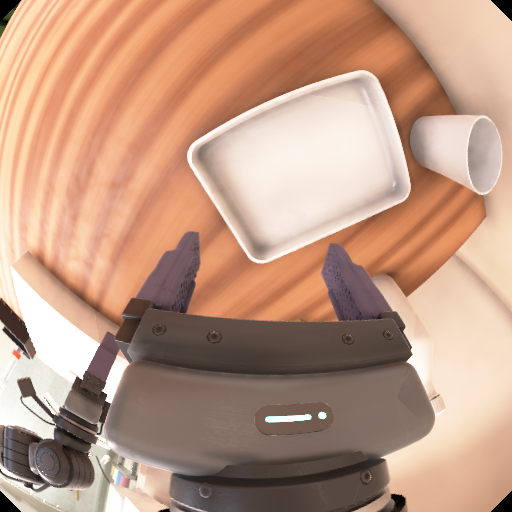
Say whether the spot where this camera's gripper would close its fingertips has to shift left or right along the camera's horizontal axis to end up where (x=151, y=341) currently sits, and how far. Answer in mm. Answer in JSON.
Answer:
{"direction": "left", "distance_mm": 37}

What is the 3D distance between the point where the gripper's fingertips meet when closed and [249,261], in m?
0.086

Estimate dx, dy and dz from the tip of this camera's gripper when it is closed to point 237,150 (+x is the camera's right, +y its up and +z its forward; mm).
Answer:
(-23, 93, 17)

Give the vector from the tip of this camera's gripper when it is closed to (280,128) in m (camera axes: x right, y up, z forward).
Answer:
(0.016, 0.110, 0.006)

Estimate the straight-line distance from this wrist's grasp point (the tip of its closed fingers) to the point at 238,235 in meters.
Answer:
0.046

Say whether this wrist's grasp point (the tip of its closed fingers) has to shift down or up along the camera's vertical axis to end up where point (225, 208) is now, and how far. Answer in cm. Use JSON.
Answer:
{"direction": "up", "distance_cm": 4.1}

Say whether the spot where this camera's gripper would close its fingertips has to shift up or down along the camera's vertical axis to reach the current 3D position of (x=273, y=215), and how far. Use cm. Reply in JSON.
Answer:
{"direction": "up", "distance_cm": 3.8}

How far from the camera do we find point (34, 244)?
225 millimetres

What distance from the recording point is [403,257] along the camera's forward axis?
23.3 cm

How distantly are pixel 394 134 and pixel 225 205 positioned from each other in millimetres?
172

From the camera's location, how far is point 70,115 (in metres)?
0.134

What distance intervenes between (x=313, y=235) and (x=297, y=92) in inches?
5.09

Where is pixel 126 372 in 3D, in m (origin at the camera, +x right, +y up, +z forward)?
(-0.035, -0.031, 0.043)

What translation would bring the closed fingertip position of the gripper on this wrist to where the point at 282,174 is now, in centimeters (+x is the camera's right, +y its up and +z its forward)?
(1.8, 7.4, 2.9)

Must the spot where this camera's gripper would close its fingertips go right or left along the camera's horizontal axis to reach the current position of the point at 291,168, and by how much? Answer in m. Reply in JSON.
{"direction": "right", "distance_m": 0.027}

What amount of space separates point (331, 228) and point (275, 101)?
0.404ft

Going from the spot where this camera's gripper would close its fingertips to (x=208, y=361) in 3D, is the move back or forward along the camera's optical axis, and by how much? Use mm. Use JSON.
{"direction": "back", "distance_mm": 102}

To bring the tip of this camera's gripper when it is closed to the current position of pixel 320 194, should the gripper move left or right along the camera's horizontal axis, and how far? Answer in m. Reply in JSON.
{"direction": "right", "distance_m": 0.057}

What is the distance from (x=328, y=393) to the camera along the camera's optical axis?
4.4 cm

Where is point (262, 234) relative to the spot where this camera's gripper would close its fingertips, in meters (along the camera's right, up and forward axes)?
(0.001, 0.020, 0.062)
